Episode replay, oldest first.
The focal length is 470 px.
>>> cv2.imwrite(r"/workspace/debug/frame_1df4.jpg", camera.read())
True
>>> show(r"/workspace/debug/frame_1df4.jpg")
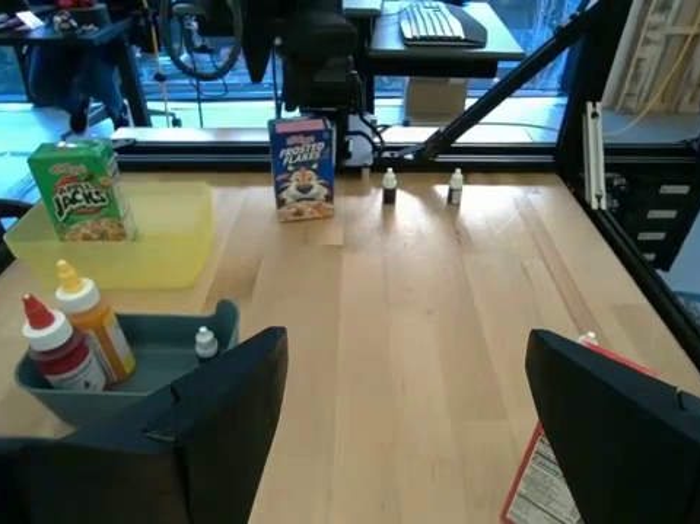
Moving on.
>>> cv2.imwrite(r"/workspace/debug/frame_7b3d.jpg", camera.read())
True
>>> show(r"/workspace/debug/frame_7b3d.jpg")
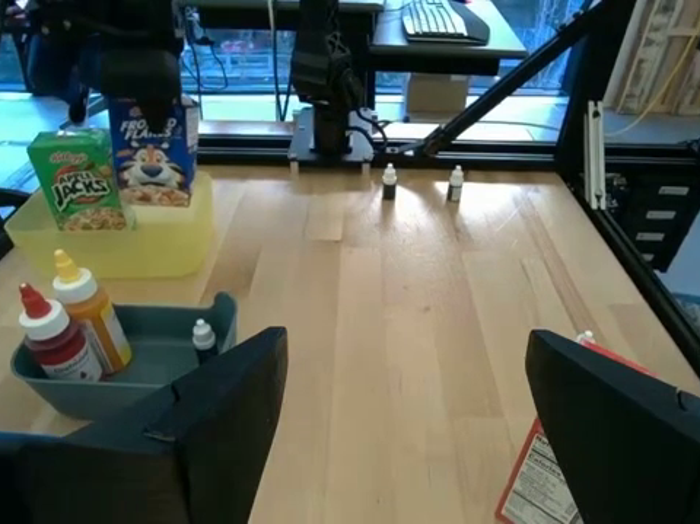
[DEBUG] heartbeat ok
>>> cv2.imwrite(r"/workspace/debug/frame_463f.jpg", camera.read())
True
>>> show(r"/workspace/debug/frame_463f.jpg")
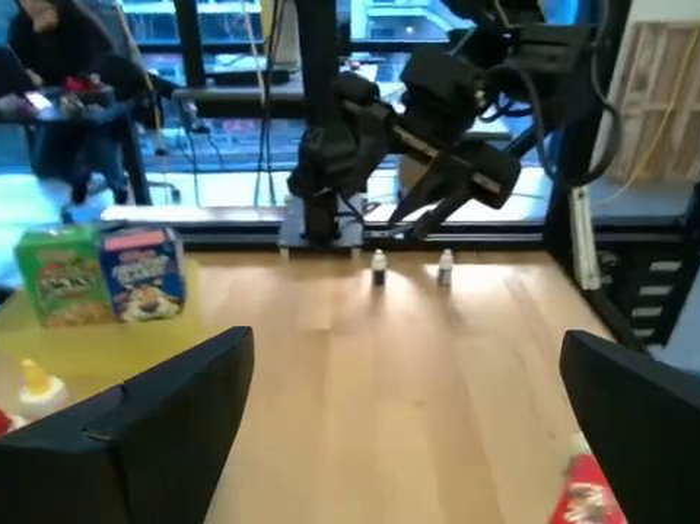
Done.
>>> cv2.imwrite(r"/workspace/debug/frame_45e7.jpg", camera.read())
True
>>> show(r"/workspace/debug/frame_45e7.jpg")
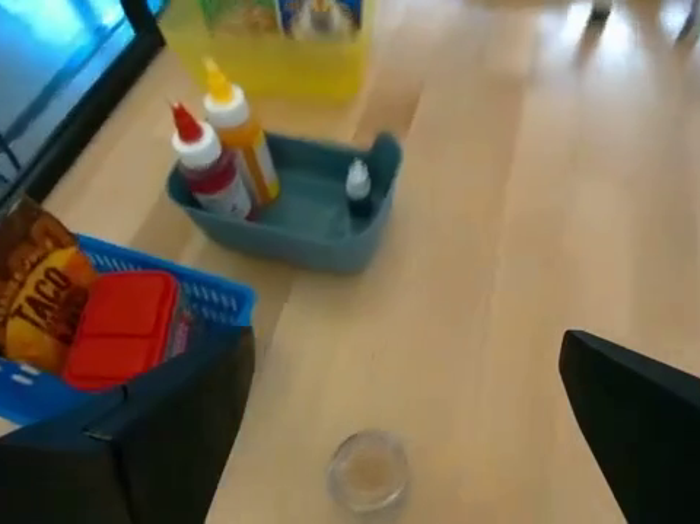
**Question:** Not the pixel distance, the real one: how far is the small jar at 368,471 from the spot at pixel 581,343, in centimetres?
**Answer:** 21.3 centimetres

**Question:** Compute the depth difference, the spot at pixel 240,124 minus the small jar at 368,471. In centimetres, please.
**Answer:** 4.2 centimetres

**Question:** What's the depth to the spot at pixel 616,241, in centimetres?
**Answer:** 34.7 centimetres

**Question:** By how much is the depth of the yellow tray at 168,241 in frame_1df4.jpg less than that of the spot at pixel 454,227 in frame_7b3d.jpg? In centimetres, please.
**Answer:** 11.0 centimetres

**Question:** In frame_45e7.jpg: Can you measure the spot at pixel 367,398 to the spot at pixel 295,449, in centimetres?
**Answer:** 5.4 centimetres

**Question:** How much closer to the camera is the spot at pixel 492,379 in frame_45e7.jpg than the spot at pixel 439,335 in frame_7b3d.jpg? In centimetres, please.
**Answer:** 15.1 centimetres

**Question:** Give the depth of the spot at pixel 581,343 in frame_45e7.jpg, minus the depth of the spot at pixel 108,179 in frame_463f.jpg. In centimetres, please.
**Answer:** -222.7 centimetres

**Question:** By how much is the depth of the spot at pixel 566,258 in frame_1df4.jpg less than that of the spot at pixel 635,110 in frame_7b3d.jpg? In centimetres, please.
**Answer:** 273.1 centimetres

